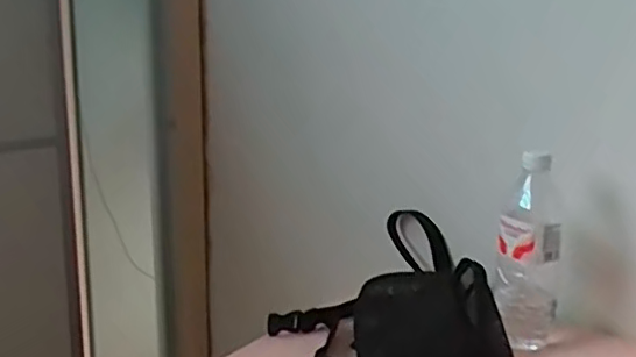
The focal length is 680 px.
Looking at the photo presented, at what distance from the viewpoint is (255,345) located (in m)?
0.77

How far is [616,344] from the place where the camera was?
2.601 feet

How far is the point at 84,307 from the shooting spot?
1.35 m

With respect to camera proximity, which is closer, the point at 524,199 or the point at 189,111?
the point at 524,199

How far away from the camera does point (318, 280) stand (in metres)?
1.69

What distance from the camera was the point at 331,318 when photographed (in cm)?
82.0

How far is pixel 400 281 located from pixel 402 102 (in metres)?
0.76

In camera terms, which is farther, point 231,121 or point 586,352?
point 231,121

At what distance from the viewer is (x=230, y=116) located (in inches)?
51.42

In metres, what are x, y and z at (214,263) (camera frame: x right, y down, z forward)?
(-0.231, 0.190, 1.533)

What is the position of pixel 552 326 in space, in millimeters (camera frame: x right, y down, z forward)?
(274, 172, 799)

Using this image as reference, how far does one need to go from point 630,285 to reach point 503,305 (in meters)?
0.16

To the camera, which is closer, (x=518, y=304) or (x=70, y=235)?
(x=518, y=304)

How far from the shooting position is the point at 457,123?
4.964 ft

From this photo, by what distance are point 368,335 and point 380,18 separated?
86.7cm

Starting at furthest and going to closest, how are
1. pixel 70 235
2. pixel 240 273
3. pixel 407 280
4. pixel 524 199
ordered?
pixel 240 273
pixel 70 235
pixel 407 280
pixel 524 199

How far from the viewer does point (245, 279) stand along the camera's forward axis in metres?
1.59

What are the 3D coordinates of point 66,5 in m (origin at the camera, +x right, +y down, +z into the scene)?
(-0.448, -0.310, 1.218)

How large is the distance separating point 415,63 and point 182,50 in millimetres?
522

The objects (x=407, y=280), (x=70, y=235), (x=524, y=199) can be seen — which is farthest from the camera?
(x=70, y=235)

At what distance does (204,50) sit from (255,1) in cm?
20.6

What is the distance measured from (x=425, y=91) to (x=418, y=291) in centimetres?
73.3

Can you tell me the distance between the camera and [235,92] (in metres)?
1.27
